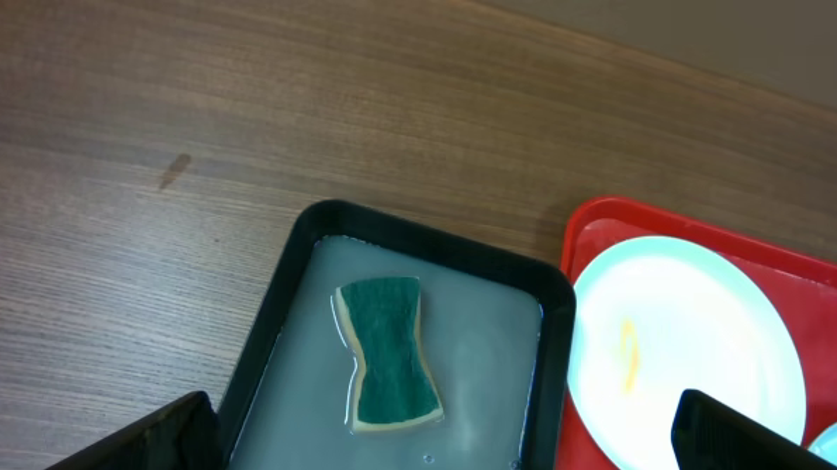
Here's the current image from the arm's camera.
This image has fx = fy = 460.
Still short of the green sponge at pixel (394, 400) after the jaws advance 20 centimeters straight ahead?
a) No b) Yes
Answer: a) No
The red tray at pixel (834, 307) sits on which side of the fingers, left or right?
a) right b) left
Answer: a) right
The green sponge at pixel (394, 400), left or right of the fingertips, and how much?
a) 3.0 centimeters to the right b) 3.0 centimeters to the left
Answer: b) 3.0 centimeters to the left
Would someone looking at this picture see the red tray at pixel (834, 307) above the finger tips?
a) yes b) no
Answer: a) yes
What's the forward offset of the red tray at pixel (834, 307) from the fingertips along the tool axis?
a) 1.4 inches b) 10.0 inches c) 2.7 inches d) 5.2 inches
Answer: b) 10.0 inches
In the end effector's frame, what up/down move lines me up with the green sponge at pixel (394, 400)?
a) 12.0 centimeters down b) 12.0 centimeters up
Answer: a) 12.0 centimeters down
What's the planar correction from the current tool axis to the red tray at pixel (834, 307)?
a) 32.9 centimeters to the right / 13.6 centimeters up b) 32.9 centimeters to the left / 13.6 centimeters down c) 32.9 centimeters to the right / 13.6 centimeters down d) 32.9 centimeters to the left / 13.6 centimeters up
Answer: c) 32.9 centimeters to the right / 13.6 centimeters down
